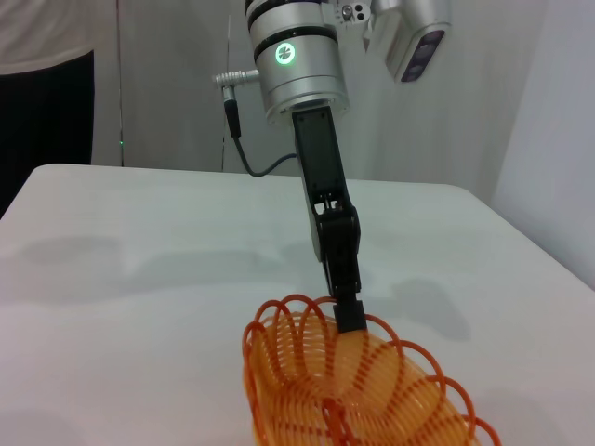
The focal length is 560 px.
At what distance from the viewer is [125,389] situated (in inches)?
15.04

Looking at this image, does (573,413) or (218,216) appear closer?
(573,413)

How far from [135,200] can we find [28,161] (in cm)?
49.2

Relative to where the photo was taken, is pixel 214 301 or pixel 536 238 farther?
pixel 536 238

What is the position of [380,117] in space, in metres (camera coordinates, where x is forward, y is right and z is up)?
(1.381, 0.188, 0.263)

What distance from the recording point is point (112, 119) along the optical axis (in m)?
1.783

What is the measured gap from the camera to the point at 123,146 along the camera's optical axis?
182.7 cm

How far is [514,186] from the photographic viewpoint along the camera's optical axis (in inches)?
31.91

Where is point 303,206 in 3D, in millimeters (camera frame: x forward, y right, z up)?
(721, -1, 23)

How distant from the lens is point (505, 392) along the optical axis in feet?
1.442

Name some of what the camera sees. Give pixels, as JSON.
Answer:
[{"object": "basket", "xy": [372, 400]}]

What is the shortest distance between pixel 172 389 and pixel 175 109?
4.945 feet

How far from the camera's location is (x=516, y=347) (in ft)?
1.635

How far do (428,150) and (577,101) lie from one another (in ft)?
1.395

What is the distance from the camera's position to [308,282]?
548 mm

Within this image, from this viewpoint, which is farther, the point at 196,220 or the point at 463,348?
the point at 196,220

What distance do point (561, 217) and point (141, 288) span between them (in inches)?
20.23

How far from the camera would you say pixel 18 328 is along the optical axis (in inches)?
16.71
